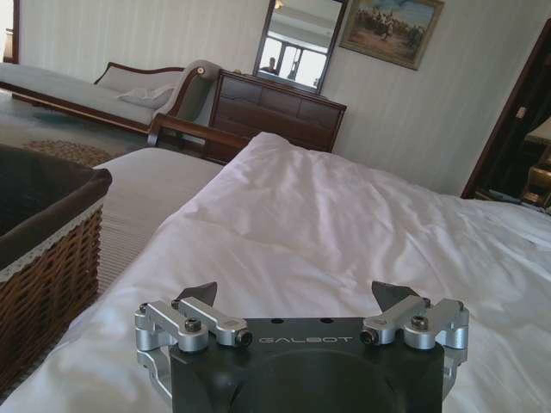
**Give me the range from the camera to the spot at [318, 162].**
135 cm

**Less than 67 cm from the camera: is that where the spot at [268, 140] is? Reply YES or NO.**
NO

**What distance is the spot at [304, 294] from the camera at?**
43 cm

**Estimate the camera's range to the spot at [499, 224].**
132 cm

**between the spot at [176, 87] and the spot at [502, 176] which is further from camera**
the spot at [502, 176]

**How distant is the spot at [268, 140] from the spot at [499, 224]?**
98 cm

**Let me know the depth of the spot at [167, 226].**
47 cm

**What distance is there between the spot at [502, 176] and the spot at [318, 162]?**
291 cm

